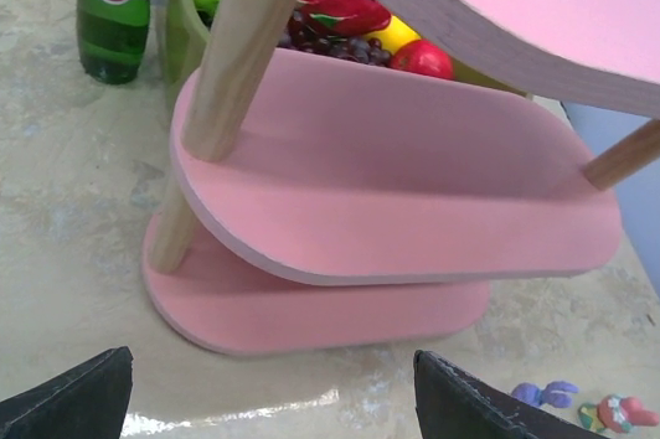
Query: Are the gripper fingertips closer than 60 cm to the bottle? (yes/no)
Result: yes
